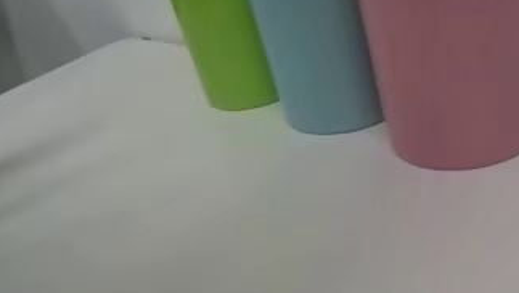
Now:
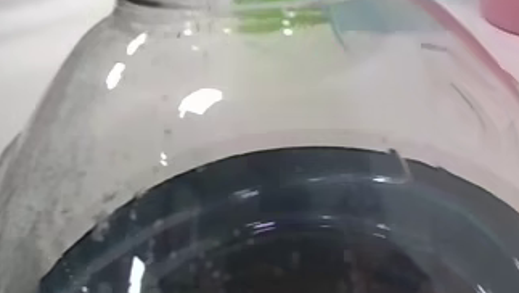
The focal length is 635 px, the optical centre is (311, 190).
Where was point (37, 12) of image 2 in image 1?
[56, 165]
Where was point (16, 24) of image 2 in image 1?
[42, 180]
